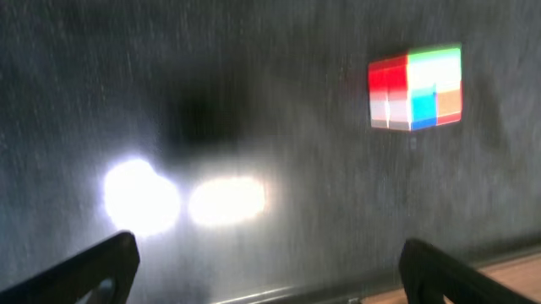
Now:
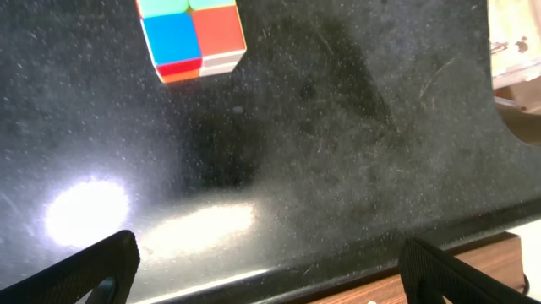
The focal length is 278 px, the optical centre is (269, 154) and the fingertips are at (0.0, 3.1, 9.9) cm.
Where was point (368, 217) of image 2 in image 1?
[484, 222]
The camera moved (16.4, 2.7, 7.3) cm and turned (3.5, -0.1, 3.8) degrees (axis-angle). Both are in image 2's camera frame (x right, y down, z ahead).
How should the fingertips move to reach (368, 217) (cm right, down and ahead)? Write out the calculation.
Match in image 1: (484, 222)
Lens distortion: small
Corrected for the turn = (484, 222) rotated by (-3.5, 0.1, -3.8) degrees = (493, 226)
Parallax in x = 493 − 368 = 125 px
Pixels from centre = 493 − 269 = 224 px
Depth = (focal length × move right − pixels from centre × move ahead) ÷ parallax = (278 × 16.4 − 224 × 7.3) ÷ 125 = (4559.2 − 1635.2) ÷ 125 = 2924 ÷ 125 = 23.4 cm
Right of the camera ≈ 8.5 cm
Down from the camera ≈ 5.3 cm
Offset = (right, down, depth) − fingertips = (8.5, 5.3, 23.4) − (0.0, 3.1, 9.9) = (8.5, 2.2, 13.5) cm
Between the fingers? no
